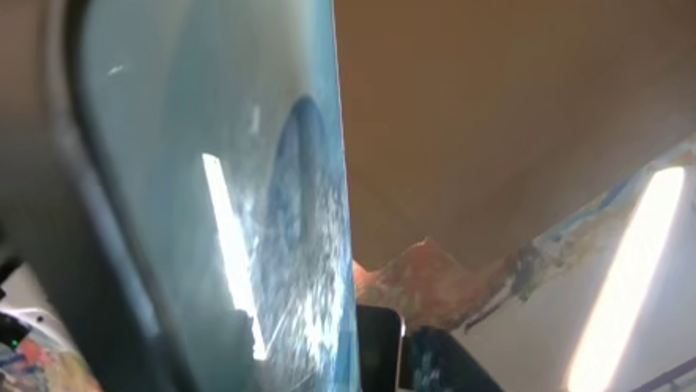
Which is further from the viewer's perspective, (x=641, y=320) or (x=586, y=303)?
(x=586, y=303)

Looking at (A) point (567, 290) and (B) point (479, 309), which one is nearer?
(A) point (567, 290)

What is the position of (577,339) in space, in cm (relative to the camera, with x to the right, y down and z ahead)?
(117.9, 73.6, 268.0)

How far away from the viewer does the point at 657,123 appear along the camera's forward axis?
35.33 inches

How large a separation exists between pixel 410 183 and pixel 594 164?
1.117 feet

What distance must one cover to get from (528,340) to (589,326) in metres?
0.50

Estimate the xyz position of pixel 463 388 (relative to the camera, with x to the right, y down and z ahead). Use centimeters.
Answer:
(1.6, 2.6, 7.1)

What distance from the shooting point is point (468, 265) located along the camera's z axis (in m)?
1.06

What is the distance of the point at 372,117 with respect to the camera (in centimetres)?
90.7

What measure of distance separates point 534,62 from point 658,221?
1947mm

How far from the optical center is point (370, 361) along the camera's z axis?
0.22 metres

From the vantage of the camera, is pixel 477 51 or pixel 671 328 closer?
pixel 477 51

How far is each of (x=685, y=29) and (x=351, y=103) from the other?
1.821 feet

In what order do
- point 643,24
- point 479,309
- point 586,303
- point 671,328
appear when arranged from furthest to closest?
point 479,309
point 586,303
point 671,328
point 643,24

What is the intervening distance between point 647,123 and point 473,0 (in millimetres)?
388

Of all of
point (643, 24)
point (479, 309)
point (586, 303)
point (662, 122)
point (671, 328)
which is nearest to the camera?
point (643, 24)

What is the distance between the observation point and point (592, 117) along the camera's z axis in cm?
89.9

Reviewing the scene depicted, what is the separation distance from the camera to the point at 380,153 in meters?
0.94

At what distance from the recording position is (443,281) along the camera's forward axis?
2.92 metres

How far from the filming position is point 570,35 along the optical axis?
32.69 inches

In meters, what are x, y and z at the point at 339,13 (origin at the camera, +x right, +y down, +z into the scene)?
(-0.014, -0.300, 0.823)

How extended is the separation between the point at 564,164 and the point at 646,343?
1.97 metres

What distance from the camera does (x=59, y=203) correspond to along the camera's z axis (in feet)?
0.13
